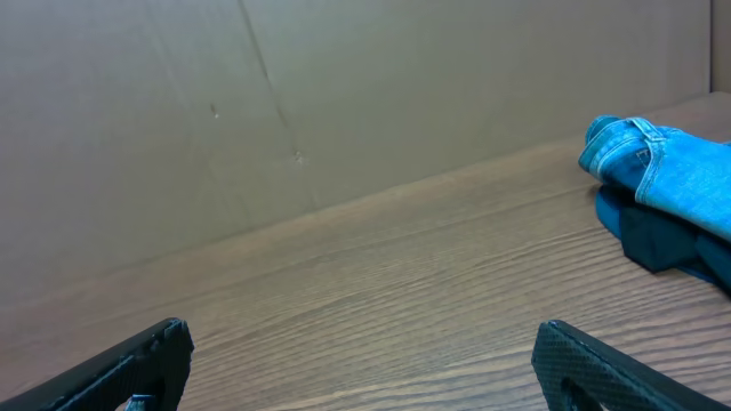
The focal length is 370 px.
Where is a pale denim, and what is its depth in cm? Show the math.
Pixel: (645, 158)
Edge pixels: (650, 206), (681, 131)
Size in pixels = sqrt((681 - 650)^2 + (206 - 131)^2) = 81 px
Real size ≈ 6.8 cm
Depth = focal length * real size / size in pixels = 370 * 6.8 / 81 = 31.1 cm
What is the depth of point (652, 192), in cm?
31.2
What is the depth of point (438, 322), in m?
0.34
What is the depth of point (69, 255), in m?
0.67
